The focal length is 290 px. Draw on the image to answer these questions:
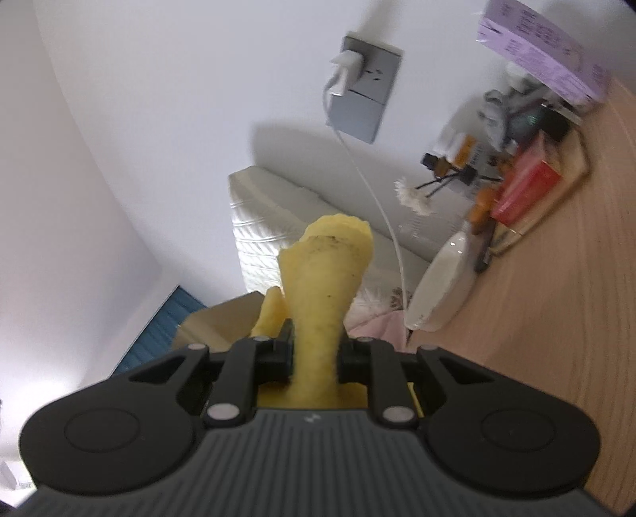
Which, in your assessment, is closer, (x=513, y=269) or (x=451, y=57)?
(x=513, y=269)

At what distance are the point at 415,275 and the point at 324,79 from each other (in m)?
0.408

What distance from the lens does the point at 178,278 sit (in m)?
2.680

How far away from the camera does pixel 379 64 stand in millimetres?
350

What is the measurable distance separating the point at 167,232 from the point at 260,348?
5.859ft

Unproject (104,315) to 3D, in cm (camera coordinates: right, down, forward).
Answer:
(-189.1, 54.3, 223.9)

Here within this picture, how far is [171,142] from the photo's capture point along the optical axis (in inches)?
33.23

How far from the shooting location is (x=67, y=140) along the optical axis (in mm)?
1238

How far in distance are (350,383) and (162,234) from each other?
6.389ft

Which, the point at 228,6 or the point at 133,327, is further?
the point at 133,327

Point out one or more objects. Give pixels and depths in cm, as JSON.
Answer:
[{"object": "wooden table", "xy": [557, 318], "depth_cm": 12.6}, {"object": "yellow cloth", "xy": [322, 286], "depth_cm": 11.9}]

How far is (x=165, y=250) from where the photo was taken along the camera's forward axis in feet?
6.843

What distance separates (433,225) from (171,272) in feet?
8.621

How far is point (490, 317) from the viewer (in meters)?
0.213

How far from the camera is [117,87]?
74.4cm

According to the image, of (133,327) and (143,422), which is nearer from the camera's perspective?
(143,422)

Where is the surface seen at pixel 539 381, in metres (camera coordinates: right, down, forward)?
(0.119, 0.066, 0.113)

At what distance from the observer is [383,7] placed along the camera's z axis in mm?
280
